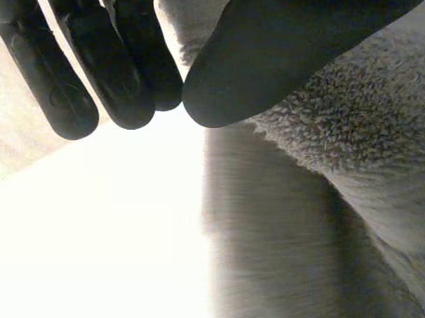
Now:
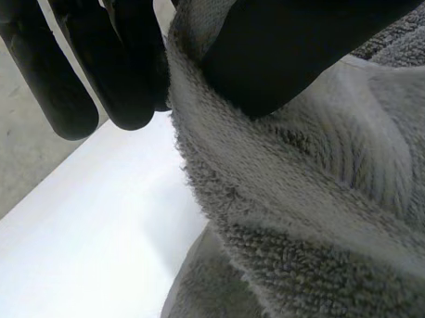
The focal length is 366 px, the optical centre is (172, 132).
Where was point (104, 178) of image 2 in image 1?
[2, 247]
